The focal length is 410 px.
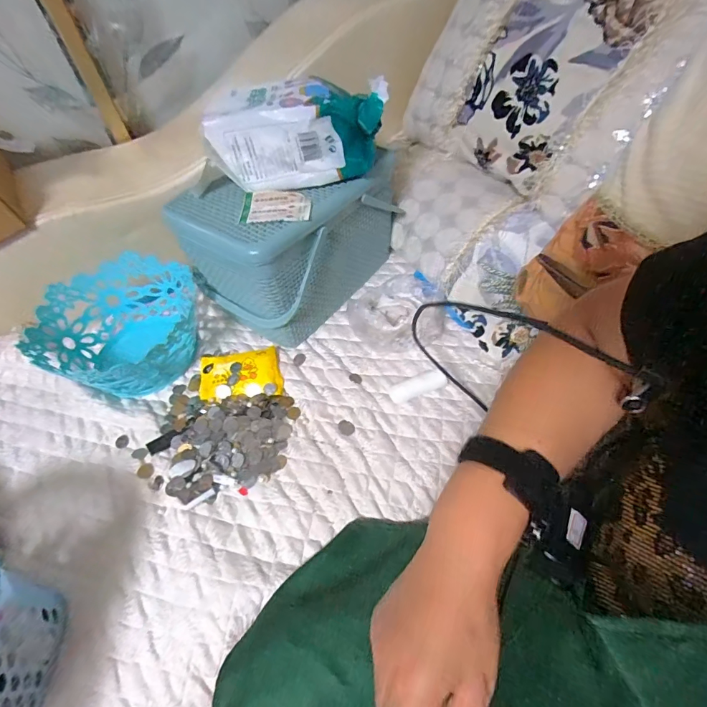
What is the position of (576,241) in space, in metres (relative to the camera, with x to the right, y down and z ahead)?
(0.266, -0.133, 0.492)

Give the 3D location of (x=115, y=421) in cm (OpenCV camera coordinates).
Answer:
(-34.0, 9.7, 58.9)

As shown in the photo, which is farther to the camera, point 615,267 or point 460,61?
point 460,61

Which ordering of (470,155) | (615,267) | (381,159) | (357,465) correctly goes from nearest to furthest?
(615,267) → (357,465) → (381,159) → (470,155)

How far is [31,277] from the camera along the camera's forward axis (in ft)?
2.220

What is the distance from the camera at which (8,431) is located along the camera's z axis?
598 millimetres

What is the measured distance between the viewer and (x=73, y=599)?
456mm

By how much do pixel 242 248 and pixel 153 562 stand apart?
0.379m

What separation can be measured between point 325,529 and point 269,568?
7.4cm

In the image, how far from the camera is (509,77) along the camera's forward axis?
59.1 cm

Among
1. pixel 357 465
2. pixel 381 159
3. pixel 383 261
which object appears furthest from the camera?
pixel 383 261

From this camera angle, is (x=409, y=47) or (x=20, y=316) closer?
(x=20, y=316)

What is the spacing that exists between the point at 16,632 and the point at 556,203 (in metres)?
0.786

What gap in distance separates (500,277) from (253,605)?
1.691 feet

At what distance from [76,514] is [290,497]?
0.878 feet

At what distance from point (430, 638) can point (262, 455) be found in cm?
34.7

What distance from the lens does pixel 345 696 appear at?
1.142 ft

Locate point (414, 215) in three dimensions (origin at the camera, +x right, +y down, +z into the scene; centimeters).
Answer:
(10.4, -23.7, 70.9)

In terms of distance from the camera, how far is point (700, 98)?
0.409 metres

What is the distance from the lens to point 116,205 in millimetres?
685

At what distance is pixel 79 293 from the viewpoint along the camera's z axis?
64.5 centimetres

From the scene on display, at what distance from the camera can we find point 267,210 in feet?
1.743

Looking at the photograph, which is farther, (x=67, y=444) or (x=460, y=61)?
(x=460, y=61)
